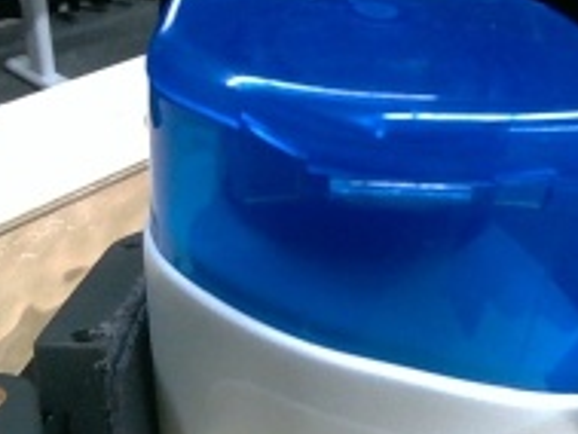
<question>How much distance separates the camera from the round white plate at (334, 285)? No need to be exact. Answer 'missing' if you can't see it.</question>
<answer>missing</answer>
<question>Can the camera see the bottle right now?</question>
<answer>yes</answer>
